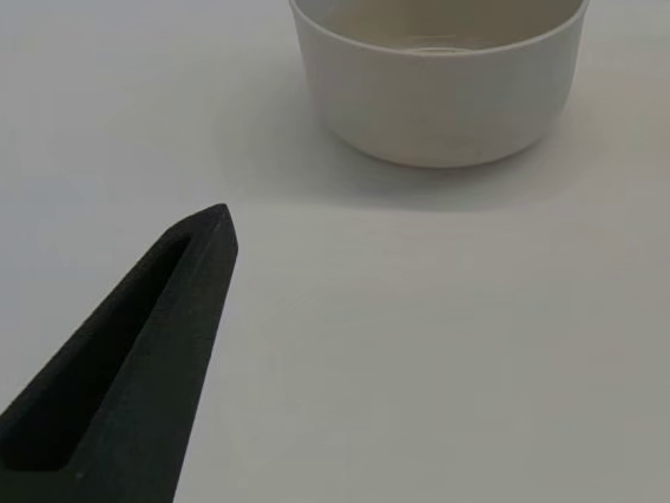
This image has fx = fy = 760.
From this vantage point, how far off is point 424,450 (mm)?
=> 204 millimetres
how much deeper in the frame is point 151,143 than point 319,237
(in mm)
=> 55 millimetres
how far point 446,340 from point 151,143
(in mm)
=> 161 millimetres
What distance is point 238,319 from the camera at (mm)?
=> 249 millimetres
